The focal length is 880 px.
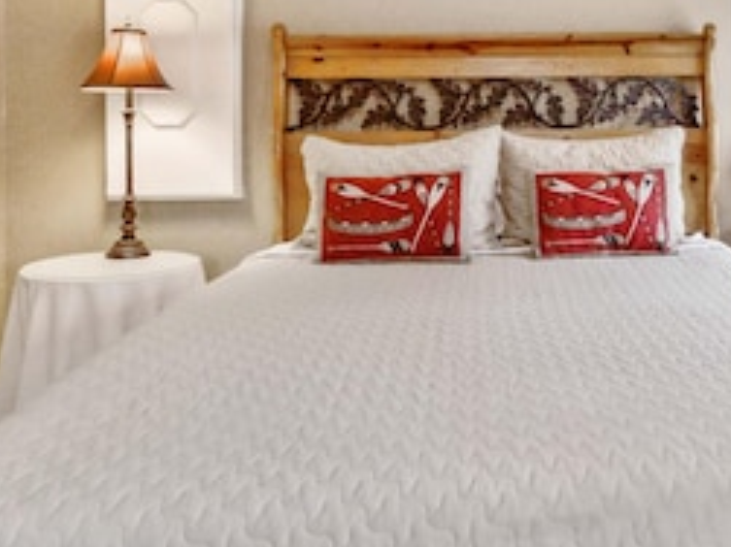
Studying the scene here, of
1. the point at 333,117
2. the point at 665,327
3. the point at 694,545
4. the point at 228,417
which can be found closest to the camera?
the point at 694,545

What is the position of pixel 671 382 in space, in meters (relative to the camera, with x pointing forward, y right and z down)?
(1.54, 0.55, 0.20)

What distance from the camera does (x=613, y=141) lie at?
295 centimetres

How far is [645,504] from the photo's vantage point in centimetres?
123

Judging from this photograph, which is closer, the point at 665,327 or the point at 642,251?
the point at 665,327

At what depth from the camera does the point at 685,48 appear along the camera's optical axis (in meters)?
3.14

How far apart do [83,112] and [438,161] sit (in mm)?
1467

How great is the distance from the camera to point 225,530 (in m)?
1.31

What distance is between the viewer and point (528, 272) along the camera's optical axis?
256 centimetres

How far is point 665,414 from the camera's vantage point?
141 centimetres

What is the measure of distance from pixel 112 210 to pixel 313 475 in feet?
8.26

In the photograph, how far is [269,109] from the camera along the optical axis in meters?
3.49

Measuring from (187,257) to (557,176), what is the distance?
133cm

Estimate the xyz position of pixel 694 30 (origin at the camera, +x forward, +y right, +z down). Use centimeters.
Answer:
(319, 128, -94)

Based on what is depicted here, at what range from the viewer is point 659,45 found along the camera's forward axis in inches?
124

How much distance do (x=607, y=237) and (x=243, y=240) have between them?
1491 millimetres

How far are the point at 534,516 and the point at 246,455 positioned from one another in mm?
447

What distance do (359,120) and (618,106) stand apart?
998mm

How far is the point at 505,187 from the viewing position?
10.0 feet

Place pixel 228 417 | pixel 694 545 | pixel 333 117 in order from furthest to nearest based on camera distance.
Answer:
1. pixel 333 117
2. pixel 228 417
3. pixel 694 545

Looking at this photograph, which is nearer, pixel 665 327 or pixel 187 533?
pixel 187 533

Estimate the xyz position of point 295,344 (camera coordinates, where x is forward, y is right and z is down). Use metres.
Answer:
(1.91, -0.13, 0.14)

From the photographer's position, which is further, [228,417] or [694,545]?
[228,417]
